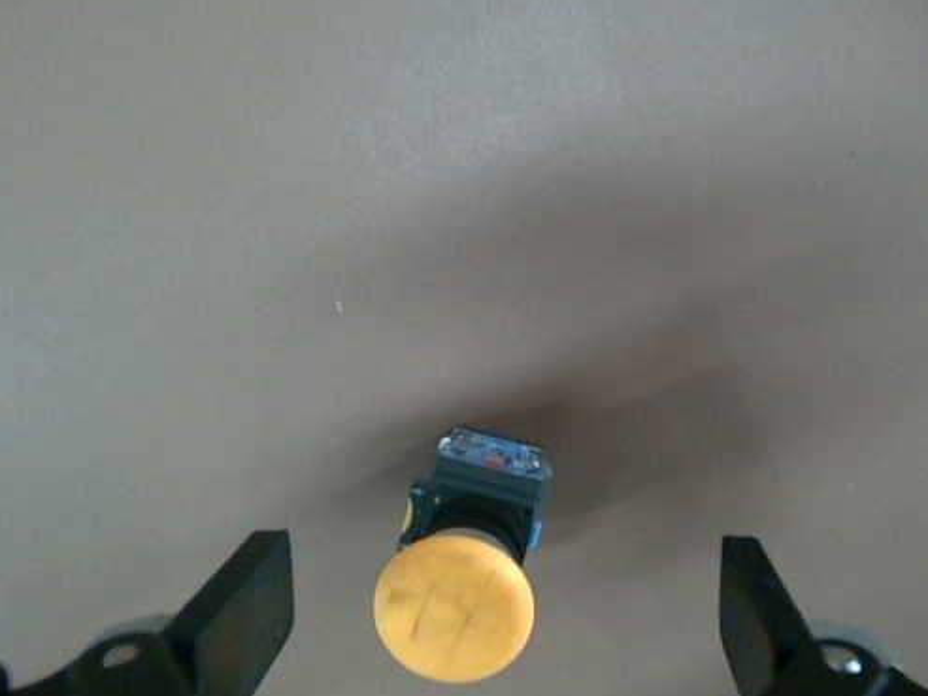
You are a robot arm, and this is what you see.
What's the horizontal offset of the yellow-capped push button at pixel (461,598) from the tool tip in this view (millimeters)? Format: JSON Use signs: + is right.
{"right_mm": -13}
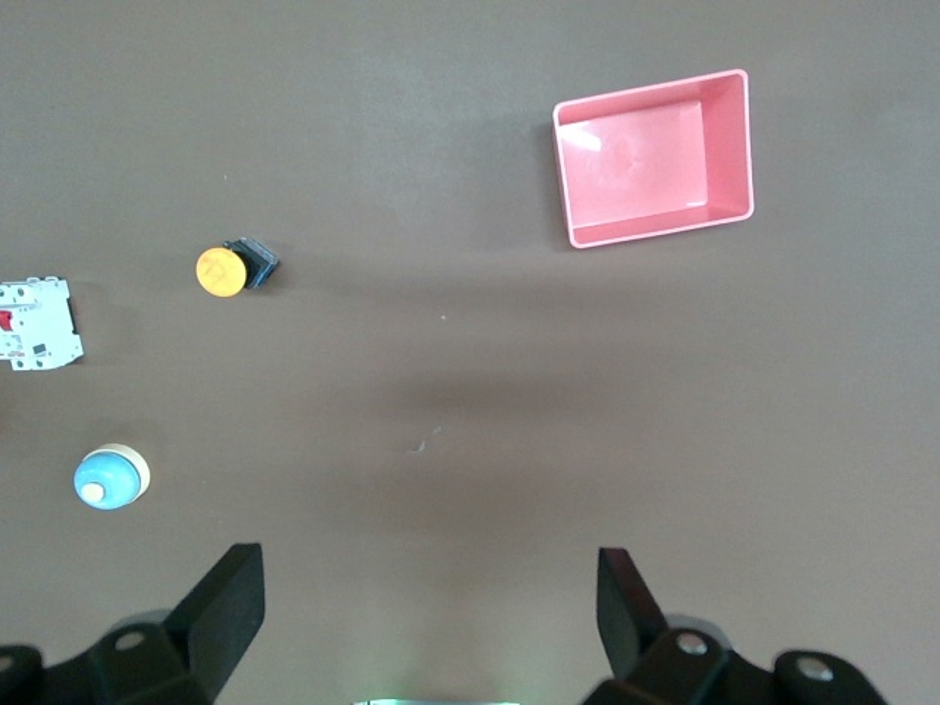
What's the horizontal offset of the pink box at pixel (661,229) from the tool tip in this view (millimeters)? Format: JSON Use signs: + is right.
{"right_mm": 164}
